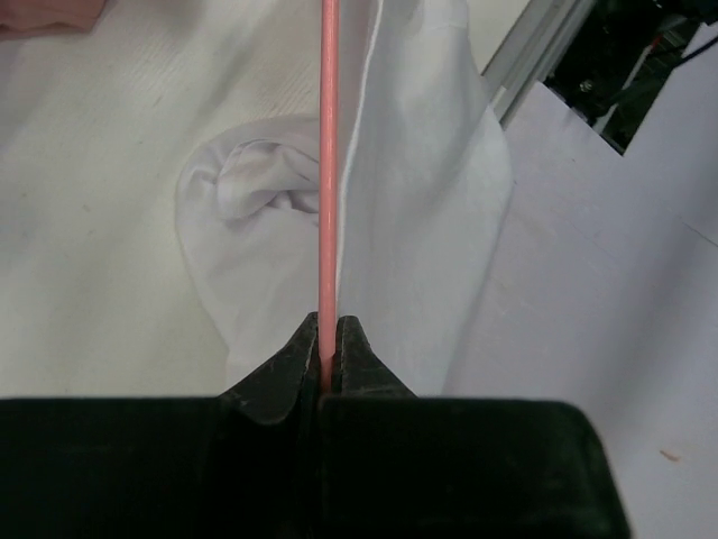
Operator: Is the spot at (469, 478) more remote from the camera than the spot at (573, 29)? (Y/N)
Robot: N
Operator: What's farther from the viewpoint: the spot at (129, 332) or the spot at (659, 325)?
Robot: the spot at (659, 325)
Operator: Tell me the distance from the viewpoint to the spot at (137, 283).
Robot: approx. 35.1 cm
